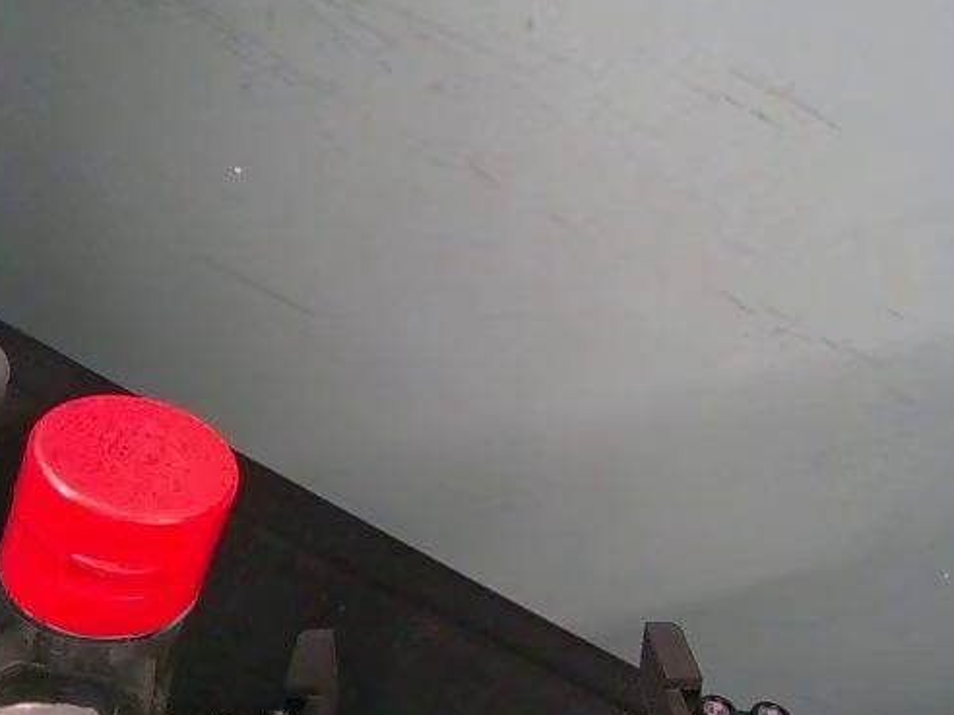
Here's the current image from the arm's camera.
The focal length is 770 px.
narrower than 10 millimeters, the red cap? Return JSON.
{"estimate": false}
